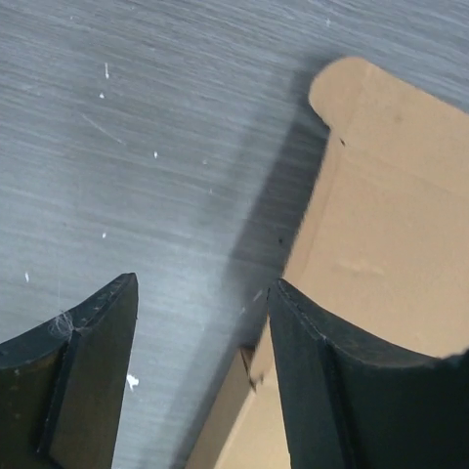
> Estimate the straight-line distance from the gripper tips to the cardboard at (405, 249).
From the end effector fingertips to the cardboard at (405, 249) it is 20.3cm.
